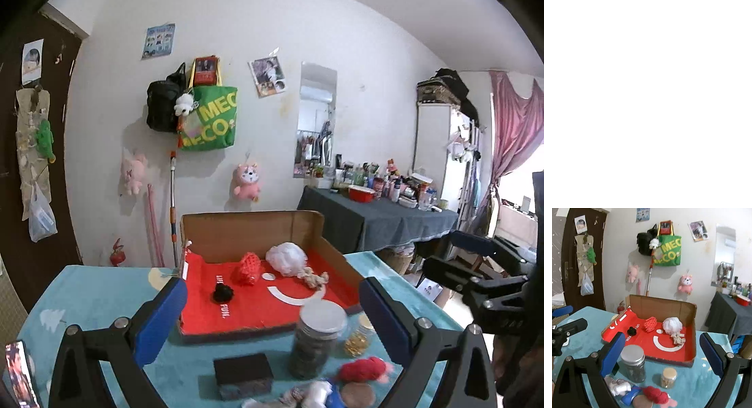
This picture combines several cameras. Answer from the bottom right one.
farther one between the spot at (680, 254) and the red-lined box at (662, 346): The spot at (680, 254)
straight-line distance the spot at (697, 256) to the red-lined box at (662, 346): 116.2 centimeters
camera distance difference the spot at (619, 290) vs the spot at (746, 295): 76.0 centimeters
shallower of the spot at (598, 337) and the spot at (582, 303): The spot at (598, 337)
the spot at (697, 256) distance from lens: 107.1 centimeters
